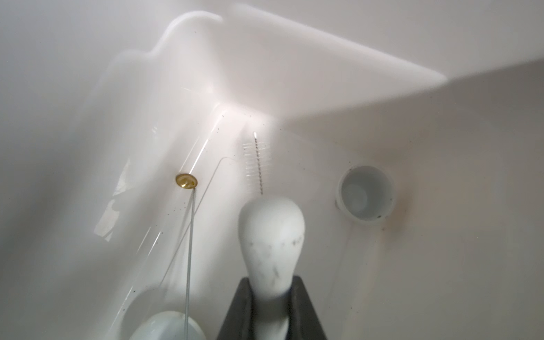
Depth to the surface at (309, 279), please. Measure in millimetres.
Around 209 mm.
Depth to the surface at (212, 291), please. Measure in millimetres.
Around 208 mm.
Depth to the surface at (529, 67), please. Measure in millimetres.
Around 93 mm.
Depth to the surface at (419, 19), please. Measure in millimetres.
Around 96 mm.
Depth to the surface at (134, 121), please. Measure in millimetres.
Around 143 mm.
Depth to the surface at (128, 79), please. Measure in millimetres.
Around 128 mm.
